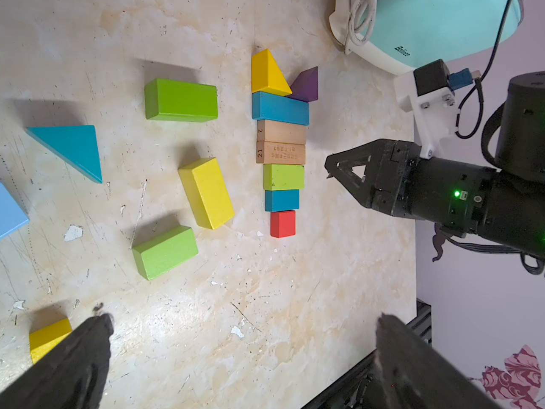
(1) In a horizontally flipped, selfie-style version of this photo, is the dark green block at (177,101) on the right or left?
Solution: right
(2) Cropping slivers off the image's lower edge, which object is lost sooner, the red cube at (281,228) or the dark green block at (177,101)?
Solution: the red cube
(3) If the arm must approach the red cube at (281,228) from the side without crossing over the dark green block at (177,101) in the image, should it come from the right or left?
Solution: right
